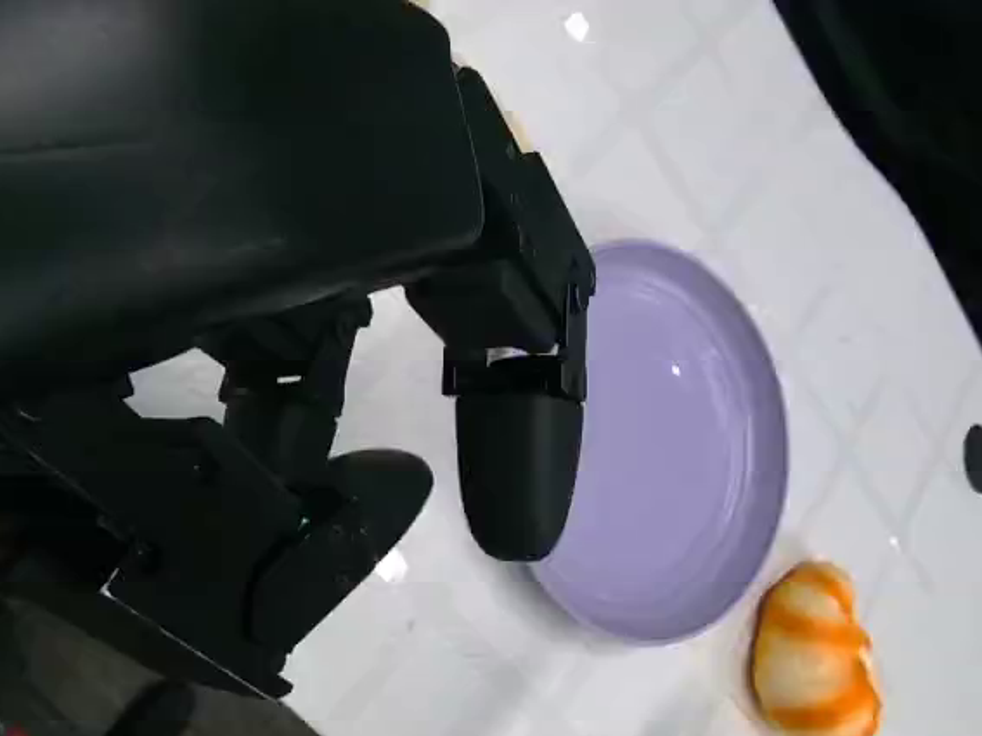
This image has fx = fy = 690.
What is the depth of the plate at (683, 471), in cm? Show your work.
Physical size ~ 19.1 cm
Edge pixels: (637, 639), (709, 272)
Apparent size = sqrt((709 - 637)**2 + (639 - 272)**2) = 374 px
Distance = focal length * physical size / apparent size = 690 * 19.1 / 374 = 35.2 cm
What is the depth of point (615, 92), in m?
0.368
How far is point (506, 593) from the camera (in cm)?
30.6
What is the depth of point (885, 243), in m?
0.503
